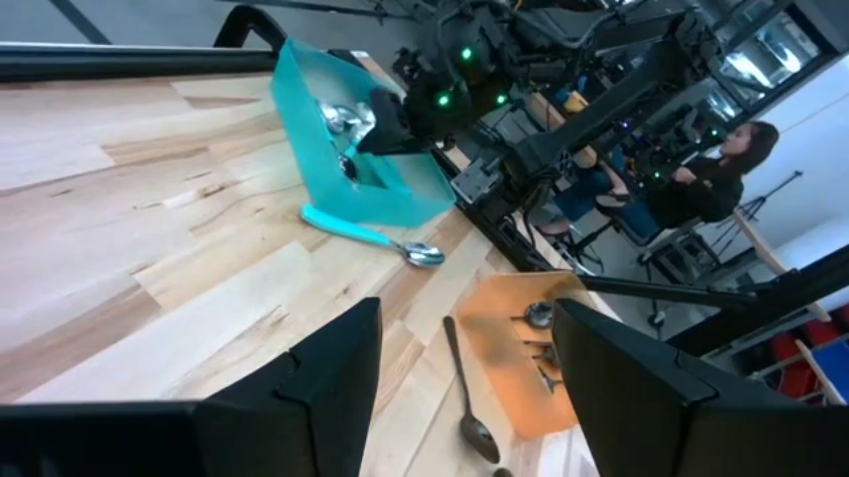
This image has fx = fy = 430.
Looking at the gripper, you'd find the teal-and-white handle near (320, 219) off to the left in this shot.
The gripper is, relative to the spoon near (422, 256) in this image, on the right.
